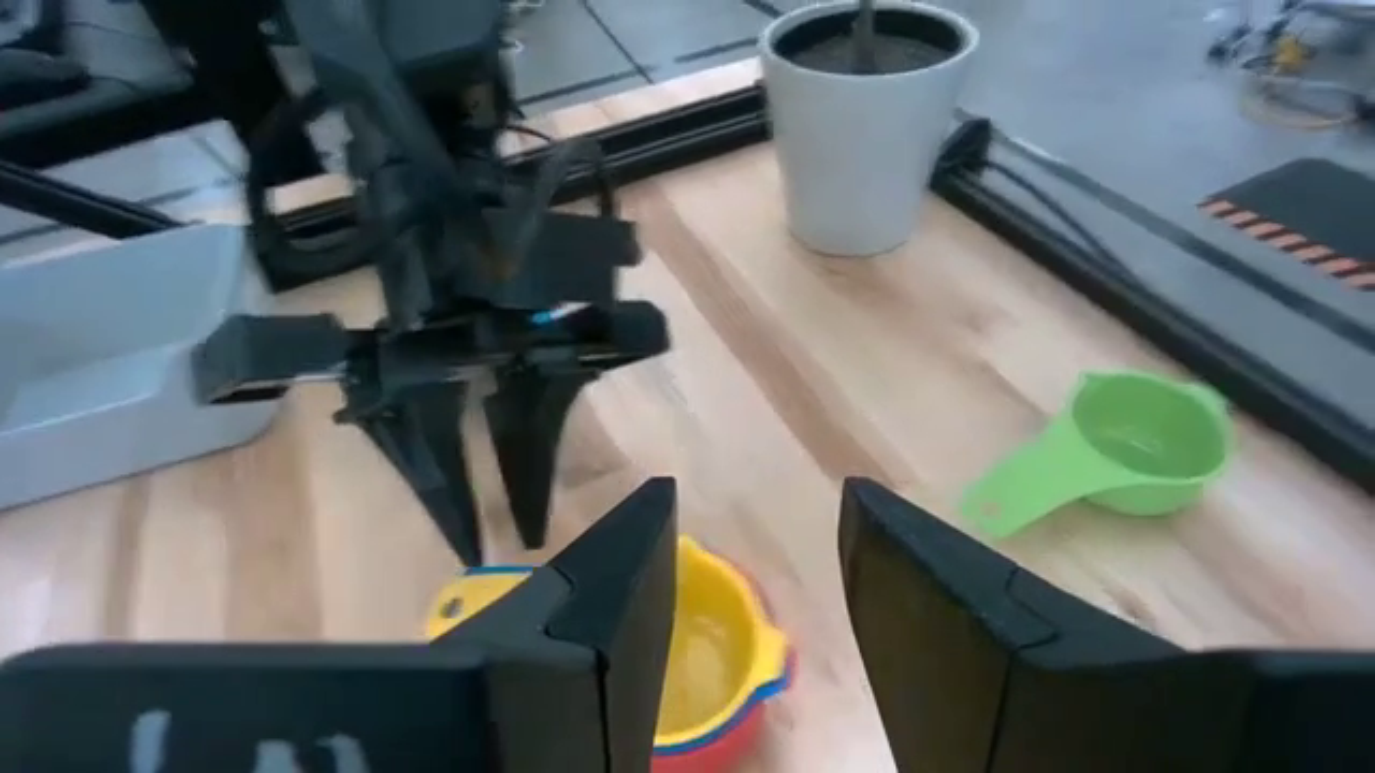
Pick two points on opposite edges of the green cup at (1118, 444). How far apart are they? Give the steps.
Actual size ≈ 11.1 cm
Opposite edges: (999, 462), (1229, 429)
Apparent size = sqrt((1229 - 999)^2 + (462 - 429)^2) = 232 px
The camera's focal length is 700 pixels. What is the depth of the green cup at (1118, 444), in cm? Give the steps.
Depth = focal length * actual size / apparent size = 700 * 11.1 / 232 = 33.5 cm
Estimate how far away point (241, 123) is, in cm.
77.0
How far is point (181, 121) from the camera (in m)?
0.73
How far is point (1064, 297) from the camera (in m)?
0.46
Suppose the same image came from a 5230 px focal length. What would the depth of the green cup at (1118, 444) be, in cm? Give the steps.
Depth = focal length * actual size / apparent size = 5230 * 11.1 / 232 = 250.2 cm
